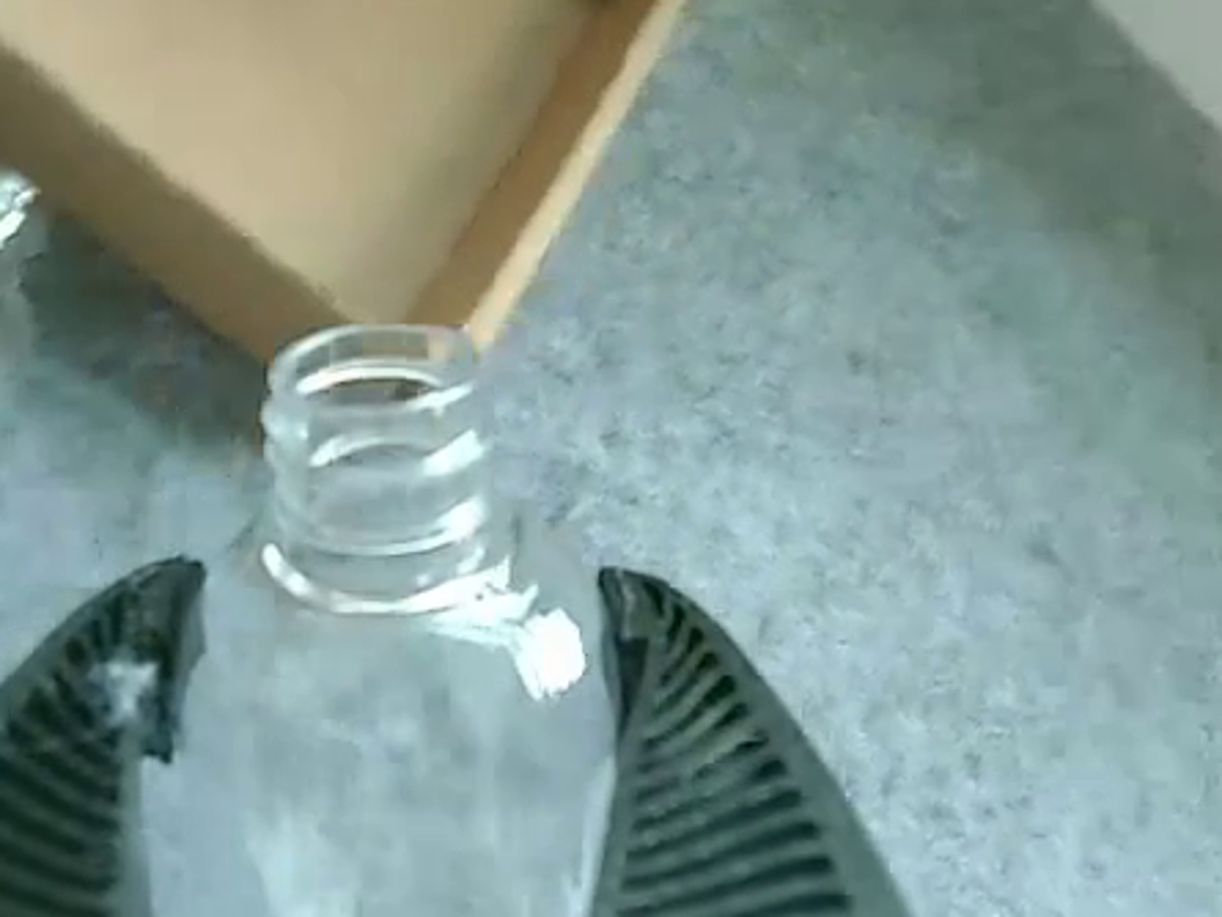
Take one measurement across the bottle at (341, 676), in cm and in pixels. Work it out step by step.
True size ≈ 3.5 cm
Opposite edges: (196, 676), (605, 676)
Size in pixels = 605 - 196 = 409 px
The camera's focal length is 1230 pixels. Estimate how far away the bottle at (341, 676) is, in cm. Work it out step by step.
Depth = focal length * true size / size in pixels = 1230 * 3.5 / 409 = 10.5 cm
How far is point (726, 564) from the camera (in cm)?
28.6
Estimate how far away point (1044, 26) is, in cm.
42.0
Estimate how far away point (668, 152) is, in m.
0.32
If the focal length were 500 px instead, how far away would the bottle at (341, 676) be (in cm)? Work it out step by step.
Depth = focal length * true size / size in pixels = 500 * 3.5 / 409 = 4.3 cm
